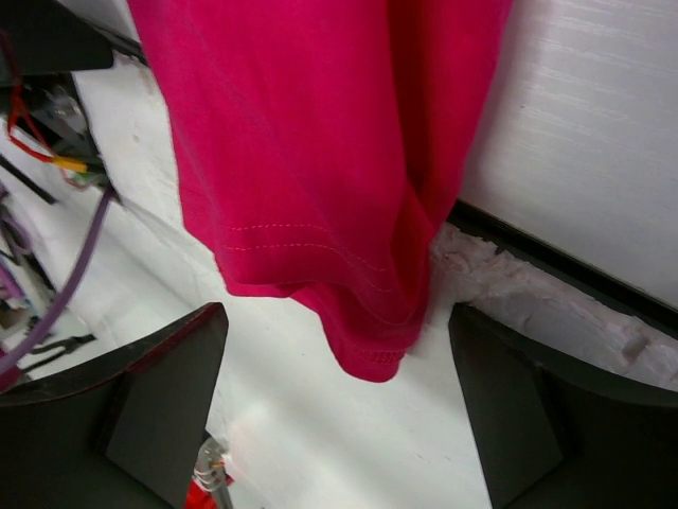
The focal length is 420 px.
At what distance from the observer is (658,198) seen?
0.09 metres

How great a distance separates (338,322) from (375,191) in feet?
0.23

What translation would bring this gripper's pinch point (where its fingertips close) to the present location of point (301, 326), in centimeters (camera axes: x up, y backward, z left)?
(-1.9, -7.6, 1.8)

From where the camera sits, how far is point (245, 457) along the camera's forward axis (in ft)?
1.66

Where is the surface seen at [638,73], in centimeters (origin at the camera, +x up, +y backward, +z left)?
(3.5, -8.0, -5.9)

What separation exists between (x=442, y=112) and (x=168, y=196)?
19.3cm

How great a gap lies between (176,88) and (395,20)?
2.56 inches

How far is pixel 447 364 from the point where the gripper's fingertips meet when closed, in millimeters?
52

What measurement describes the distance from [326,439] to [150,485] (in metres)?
0.22

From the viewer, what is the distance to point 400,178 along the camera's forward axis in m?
0.10

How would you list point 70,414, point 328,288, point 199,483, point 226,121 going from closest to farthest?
point 70,414
point 226,121
point 328,288
point 199,483

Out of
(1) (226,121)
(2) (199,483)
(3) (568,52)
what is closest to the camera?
(3) (568,52)

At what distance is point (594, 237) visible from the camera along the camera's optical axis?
4.03 inches

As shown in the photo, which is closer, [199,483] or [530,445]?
[530,445]

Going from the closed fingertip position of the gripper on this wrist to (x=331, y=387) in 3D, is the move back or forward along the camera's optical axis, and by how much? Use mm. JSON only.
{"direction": "forward", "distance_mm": 94}

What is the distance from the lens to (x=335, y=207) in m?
0.10

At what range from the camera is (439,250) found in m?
0.14

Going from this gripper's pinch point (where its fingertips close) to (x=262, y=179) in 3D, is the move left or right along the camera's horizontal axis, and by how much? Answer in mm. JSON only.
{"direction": "left", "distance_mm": 21}

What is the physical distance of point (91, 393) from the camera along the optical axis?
0.232 feet

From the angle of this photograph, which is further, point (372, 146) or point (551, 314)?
point (551, 314)

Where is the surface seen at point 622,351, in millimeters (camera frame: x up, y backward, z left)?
(-27, -113, -79)

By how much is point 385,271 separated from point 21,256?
0.70m

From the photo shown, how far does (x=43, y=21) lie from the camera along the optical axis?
0.577 feet

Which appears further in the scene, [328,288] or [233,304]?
[233,304]

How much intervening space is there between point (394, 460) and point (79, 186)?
0.891ft

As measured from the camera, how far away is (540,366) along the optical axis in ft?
0.27

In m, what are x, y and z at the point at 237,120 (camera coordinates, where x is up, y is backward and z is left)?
(0.036, -0.114, 0.027)
